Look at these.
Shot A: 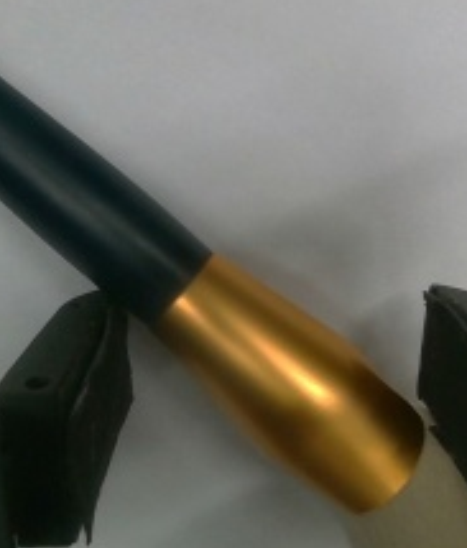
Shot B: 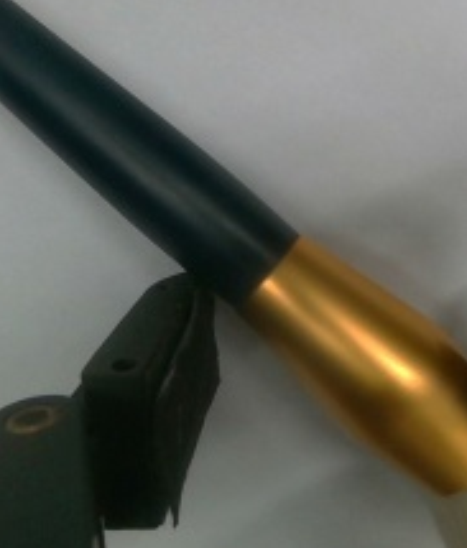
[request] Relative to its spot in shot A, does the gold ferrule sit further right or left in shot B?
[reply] Right
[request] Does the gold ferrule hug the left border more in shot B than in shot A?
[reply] No
